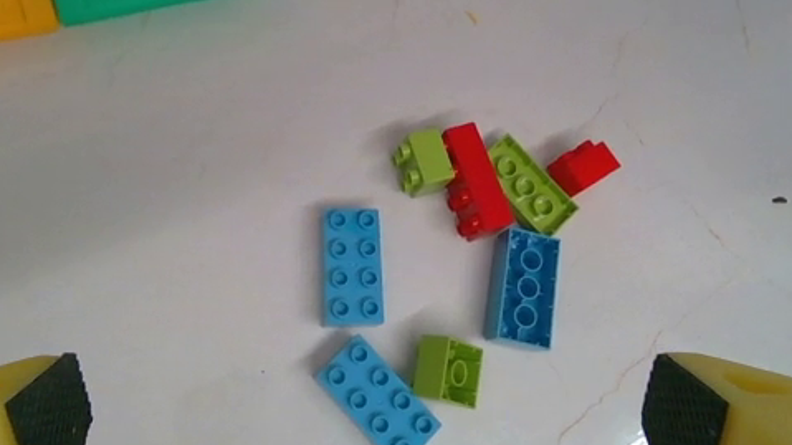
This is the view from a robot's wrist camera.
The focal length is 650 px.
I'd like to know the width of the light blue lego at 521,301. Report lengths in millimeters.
About 36 millimeters.
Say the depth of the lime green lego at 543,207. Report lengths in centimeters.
About 39.9 centimeters.
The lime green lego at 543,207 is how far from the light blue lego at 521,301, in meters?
About 0.063 meters.
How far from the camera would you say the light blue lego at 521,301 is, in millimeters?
About 368 millimeters.
